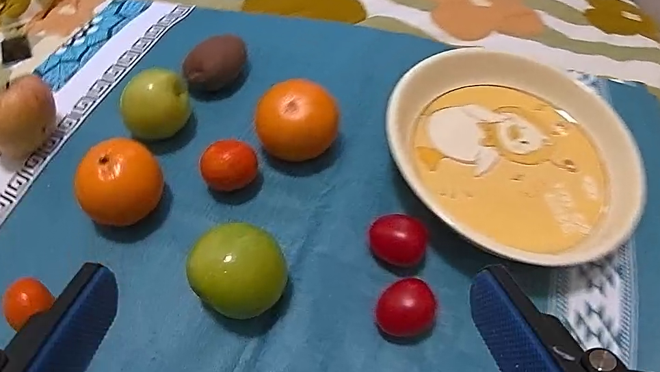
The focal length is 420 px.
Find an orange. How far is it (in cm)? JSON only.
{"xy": [295, 112], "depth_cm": 27.4}
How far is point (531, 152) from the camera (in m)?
0.282
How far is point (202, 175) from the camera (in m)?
0.272
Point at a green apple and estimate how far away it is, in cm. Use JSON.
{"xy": [234, 266], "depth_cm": 20.2}
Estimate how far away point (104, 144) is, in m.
0.259
